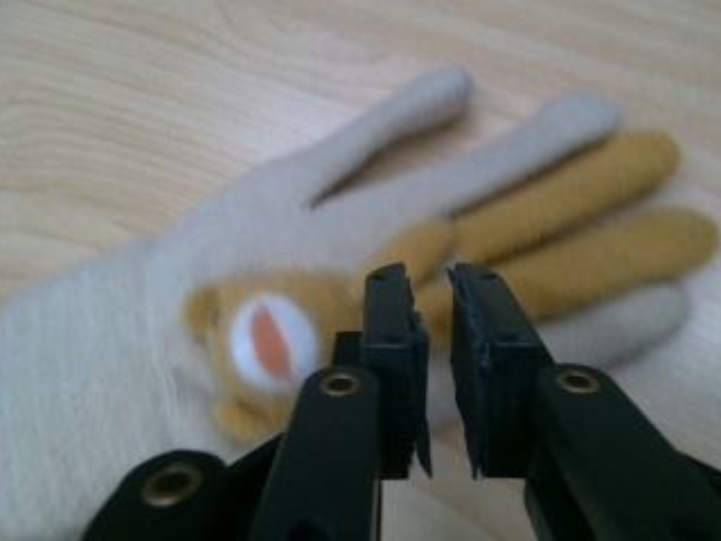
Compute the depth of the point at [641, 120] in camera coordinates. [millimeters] 146 mm
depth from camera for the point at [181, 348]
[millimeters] 124 mm
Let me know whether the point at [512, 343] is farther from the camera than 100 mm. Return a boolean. false
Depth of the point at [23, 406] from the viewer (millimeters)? 117 mm
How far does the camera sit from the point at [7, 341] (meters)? 0.131 m
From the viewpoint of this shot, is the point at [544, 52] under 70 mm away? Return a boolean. false
